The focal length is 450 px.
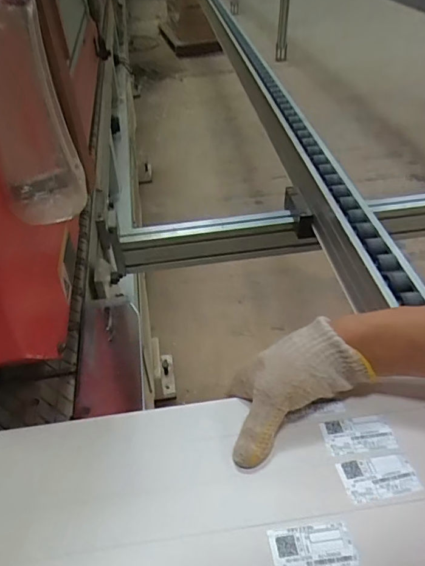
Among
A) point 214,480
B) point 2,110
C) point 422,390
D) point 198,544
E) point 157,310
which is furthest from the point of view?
point 157,310

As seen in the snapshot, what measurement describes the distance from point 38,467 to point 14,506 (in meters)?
0.034

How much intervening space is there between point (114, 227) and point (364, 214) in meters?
0.436

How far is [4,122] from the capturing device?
306 mm

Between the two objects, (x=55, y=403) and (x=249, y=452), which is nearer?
(x=249, y=452)

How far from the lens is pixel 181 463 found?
37.8cm

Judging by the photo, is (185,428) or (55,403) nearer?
(185,428)

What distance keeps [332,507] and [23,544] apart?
0.234 meters

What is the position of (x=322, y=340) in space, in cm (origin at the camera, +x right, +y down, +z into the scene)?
(9.2, 4.8, 38.4)

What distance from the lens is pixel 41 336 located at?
400 millimetres

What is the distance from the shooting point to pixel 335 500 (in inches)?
13.96

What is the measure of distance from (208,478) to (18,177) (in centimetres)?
28.0

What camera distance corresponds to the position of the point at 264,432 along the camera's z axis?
375 mm

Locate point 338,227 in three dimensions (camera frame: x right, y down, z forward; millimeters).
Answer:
(204, -90, 745)

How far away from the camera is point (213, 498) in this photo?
35.7cm

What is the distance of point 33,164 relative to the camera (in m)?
0.332

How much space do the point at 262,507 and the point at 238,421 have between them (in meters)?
0.078

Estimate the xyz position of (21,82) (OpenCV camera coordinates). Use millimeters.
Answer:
(-125, -131, 292)

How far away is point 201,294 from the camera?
6.266ft

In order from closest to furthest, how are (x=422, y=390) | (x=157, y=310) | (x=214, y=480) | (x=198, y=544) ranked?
(x=198, y=544) → (x=214, y=480) → (x=422, y=390) → (x=157, y=310)

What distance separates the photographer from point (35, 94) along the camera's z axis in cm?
30.2

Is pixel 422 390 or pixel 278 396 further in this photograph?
pixel 422 390

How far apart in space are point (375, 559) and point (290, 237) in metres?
0.641
